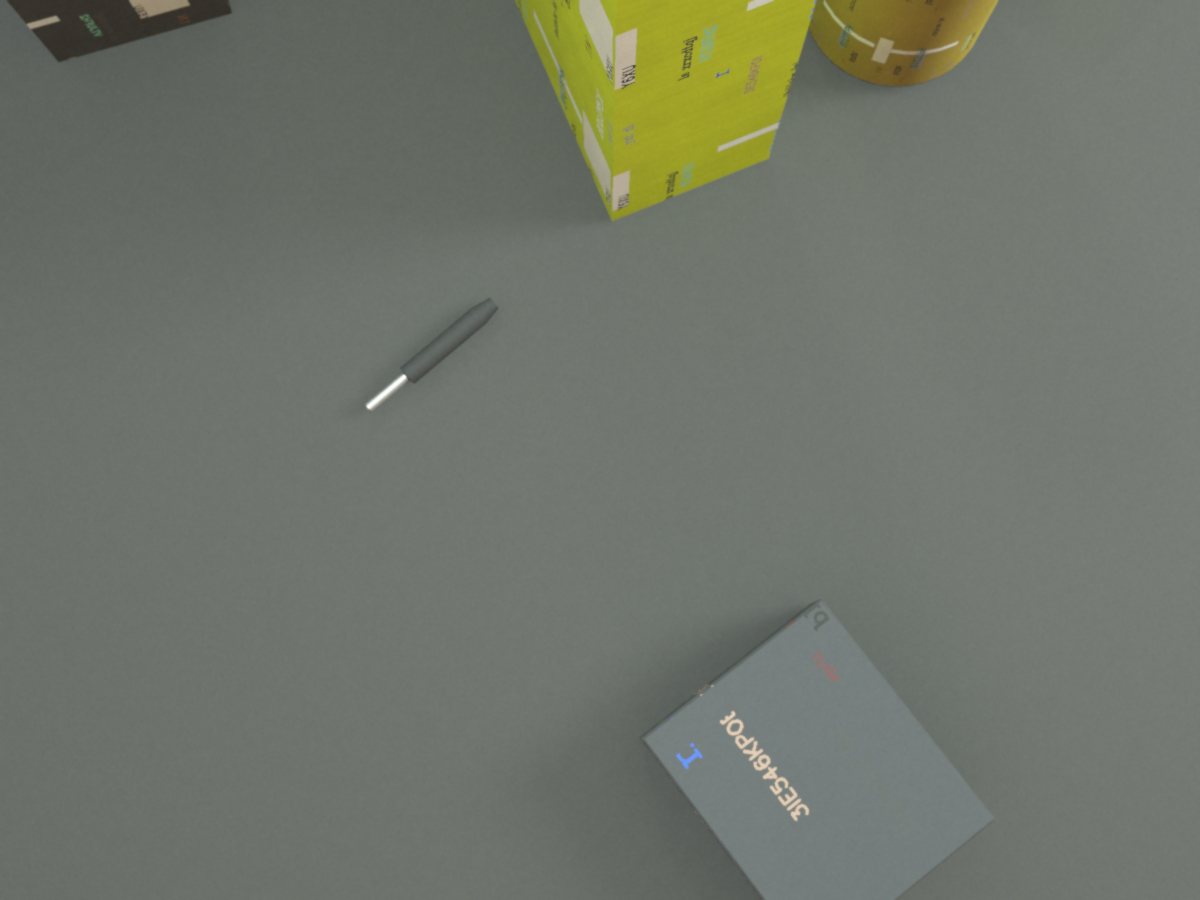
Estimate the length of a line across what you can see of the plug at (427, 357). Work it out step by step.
Actual size: about 5.8 cm
Opposite edges: (367, 409), (494, 302)
Apparent size = sqrt((494 - 367)^2 + (409 - 302)^2) = 166 px
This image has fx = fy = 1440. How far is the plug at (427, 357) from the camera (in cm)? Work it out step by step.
Depth = focal length * actual size / apparent size = 1440 * 5.8 / 166 = 50.3 cm
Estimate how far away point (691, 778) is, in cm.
45.5
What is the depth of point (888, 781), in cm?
45.5
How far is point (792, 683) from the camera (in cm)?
46.1
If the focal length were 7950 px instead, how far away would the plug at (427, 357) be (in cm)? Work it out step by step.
Depth = focal length * actual size / apparent size = 7950 * 5.8 / 166 = 277.8 cm
